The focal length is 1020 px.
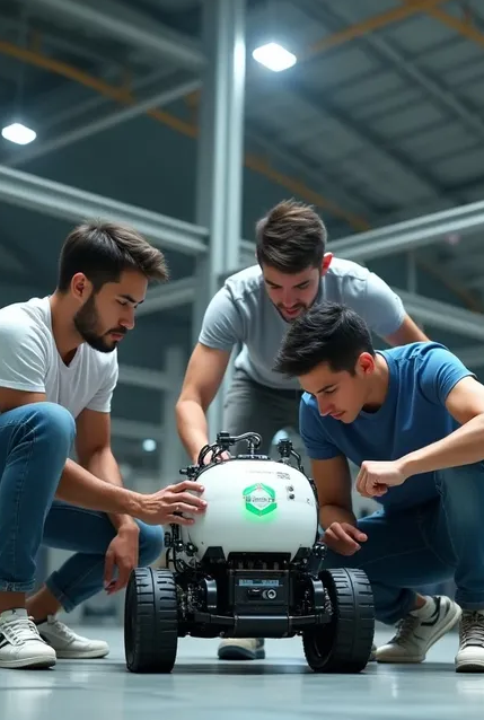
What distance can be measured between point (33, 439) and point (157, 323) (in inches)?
183

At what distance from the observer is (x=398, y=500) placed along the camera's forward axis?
2.05 meters

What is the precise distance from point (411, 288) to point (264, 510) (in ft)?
20.1

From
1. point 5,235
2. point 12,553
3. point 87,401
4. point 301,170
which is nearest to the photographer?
point 12,553

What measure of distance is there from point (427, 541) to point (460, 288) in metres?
5.82

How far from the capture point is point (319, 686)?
4.69ft

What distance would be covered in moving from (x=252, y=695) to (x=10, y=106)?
559cm

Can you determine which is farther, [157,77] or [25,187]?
[157,77]

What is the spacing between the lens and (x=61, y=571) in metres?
2.17

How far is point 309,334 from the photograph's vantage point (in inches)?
68.9

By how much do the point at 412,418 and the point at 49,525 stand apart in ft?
2.48

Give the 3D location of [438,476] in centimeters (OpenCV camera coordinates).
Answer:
(36, 21, 186)

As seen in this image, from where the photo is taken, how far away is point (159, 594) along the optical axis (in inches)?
63.7

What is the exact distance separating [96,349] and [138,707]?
38.1 inches

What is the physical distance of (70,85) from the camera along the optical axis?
21.5 ft

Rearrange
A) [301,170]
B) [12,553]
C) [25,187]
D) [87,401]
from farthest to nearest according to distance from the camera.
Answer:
[301,170]
[25,187]
[87,401]
[12,553]

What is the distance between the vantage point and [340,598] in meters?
1.66

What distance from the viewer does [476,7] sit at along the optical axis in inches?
240

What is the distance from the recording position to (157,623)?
160cm

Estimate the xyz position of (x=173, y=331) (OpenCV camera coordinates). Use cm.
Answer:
(-43, -18, 642)

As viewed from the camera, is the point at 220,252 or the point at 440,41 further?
the point at 440,41

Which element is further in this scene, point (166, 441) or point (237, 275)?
point (166, 441)

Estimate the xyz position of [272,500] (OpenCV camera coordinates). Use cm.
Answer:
(5, 22, 163)
